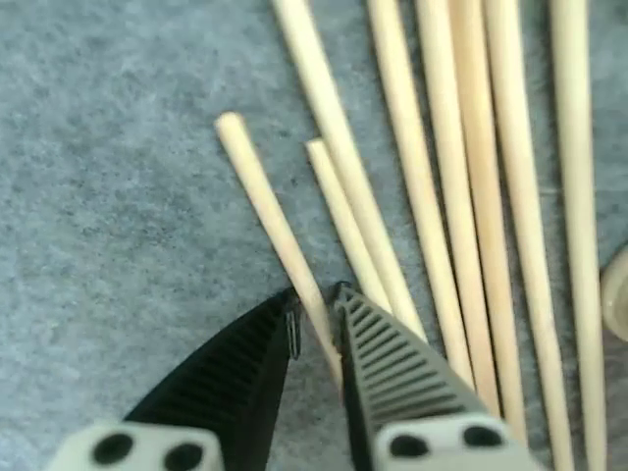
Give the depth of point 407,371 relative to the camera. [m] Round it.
Roughly 0.09 m.
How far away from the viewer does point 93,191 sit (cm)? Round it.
Roughly 11 cm.
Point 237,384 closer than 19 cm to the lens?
Yes.
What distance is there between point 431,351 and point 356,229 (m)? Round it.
Roughly 0.03 m.
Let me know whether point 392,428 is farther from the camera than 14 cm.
No.
